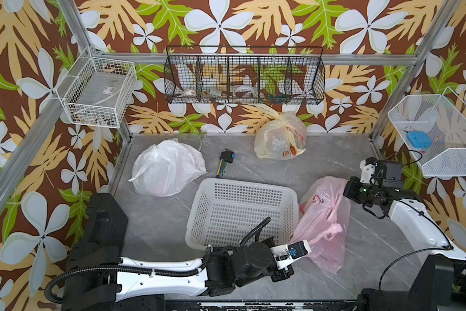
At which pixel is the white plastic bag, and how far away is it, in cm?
(180, 165), 96.6 cm
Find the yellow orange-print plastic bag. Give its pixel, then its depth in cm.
(283, 138), 106.8 cm
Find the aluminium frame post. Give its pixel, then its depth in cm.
(402, 91), 104.8 cm
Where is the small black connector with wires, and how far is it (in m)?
(226, 157), 1.124 m
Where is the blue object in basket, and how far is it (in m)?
(419, 139), 0.847 m
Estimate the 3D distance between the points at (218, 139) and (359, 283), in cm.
80.6
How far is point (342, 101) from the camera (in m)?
1.129
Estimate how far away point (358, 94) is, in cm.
109.2
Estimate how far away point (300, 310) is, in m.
0.776
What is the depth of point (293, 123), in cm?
110.1
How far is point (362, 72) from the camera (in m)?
1.010
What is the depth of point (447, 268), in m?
0.423
